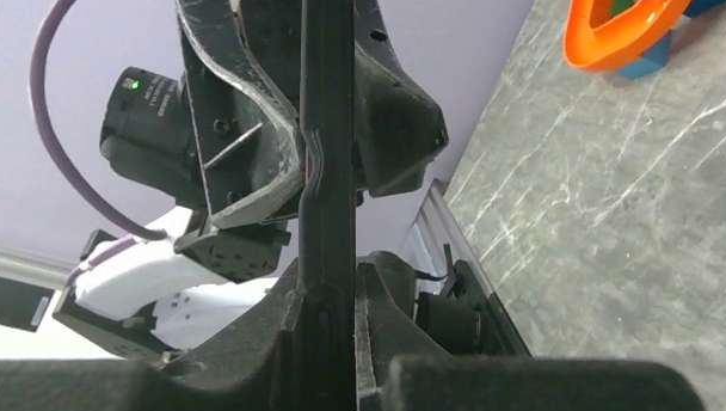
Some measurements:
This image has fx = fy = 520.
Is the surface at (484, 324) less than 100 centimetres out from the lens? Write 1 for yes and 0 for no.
1
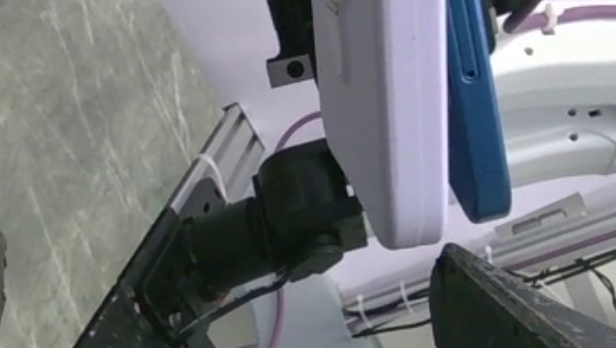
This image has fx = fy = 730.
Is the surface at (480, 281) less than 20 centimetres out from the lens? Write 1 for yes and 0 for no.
1
